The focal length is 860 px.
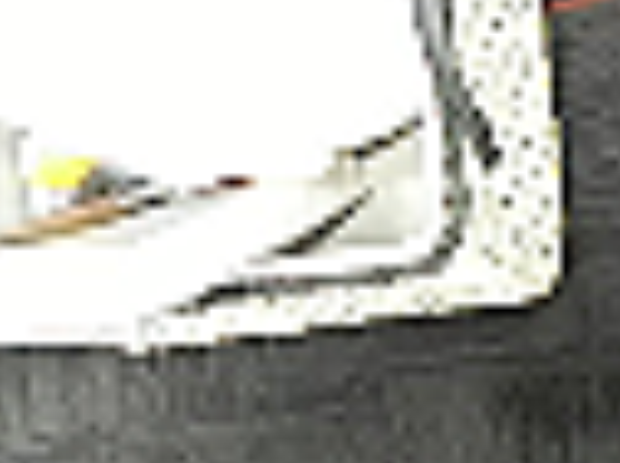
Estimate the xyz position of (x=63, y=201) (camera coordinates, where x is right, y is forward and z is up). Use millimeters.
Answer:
(-175, 650, 20)

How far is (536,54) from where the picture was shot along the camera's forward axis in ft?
1.834

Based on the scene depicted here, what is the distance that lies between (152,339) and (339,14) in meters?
0.310

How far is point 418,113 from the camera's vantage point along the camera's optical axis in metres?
0.564

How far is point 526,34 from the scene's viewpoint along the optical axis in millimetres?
551

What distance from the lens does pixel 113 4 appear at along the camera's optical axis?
1.495ft

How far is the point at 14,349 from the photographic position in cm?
83.8

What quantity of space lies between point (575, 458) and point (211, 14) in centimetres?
35.3

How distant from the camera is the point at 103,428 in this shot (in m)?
0.768

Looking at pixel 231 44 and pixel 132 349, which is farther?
pixel 132 349

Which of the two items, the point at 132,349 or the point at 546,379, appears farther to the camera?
the point at 132,349

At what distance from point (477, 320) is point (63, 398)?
0.405 m

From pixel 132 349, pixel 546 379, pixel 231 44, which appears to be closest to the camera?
pixel 231 44

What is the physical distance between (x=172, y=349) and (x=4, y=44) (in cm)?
33.0

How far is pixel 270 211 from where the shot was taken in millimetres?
512

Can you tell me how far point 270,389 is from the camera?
0.679 meters

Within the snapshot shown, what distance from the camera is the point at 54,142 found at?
19.39 inches

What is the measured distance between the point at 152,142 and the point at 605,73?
0.979ft

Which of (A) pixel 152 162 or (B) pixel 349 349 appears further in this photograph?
(B) pixel 349 349

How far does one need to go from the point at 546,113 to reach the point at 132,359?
412 millimetres

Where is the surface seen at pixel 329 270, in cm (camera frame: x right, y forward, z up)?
(1.1, 45.6, -2.1)

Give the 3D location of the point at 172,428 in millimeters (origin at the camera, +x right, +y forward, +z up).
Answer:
(-114, 727, -166)

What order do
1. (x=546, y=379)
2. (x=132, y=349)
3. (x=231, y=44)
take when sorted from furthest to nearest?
1. (x=132, y=349)
2. (x=546, y=379)
3. (x=231, y=44)
